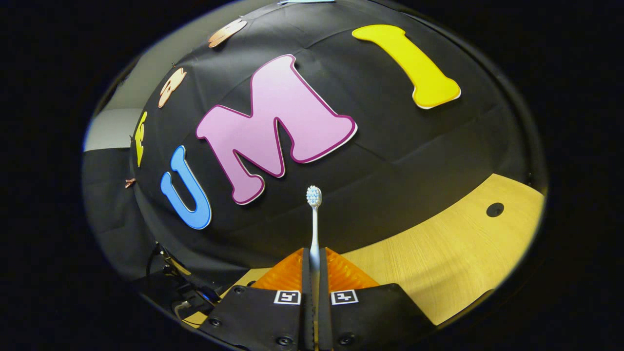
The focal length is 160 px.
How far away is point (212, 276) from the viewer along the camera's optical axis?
0.592 m

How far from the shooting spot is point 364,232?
0.356 metres

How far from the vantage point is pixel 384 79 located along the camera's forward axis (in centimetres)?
22.9

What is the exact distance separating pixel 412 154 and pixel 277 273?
0.318 meters

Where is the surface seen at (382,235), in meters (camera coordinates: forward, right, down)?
(0.353, 0.183, 0.164)

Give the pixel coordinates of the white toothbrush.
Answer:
[314,219]

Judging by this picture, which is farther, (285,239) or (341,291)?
(285,239)

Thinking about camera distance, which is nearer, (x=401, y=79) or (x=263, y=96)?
(x=401, y=79)

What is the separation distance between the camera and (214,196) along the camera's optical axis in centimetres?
40.8

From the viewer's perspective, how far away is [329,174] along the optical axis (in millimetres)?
319

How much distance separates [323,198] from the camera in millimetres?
341

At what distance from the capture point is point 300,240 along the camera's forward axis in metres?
0.409

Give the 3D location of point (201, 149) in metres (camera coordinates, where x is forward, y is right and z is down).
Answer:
(0.371, -0.330, -0.101)

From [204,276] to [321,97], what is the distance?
1.096 metres

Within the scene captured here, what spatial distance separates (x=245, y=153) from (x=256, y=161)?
3.8cm

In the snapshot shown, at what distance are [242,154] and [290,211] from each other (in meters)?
0.195

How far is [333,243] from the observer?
1.279 feet

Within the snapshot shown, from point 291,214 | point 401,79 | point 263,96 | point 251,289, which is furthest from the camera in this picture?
point 291,214
